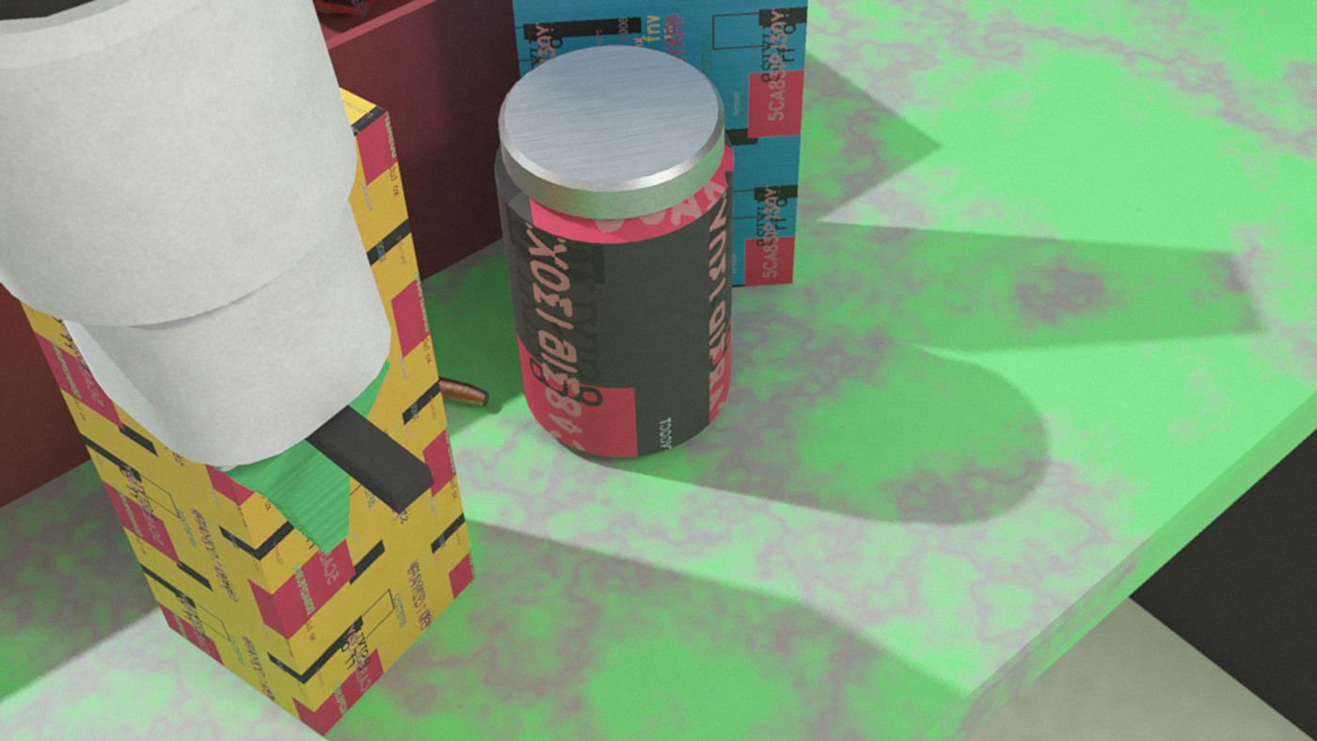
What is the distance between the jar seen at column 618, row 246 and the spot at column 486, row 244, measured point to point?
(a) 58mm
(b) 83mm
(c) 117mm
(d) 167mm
d
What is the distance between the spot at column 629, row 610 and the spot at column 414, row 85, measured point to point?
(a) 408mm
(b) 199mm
b
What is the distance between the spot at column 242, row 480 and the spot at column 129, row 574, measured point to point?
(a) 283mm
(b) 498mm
a
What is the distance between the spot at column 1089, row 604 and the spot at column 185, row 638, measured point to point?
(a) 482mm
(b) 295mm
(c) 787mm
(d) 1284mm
b
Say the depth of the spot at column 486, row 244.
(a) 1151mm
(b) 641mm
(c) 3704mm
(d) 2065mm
b
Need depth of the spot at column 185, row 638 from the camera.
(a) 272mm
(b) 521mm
b
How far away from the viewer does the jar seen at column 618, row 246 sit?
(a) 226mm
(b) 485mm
b
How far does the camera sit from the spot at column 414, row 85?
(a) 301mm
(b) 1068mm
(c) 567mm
c
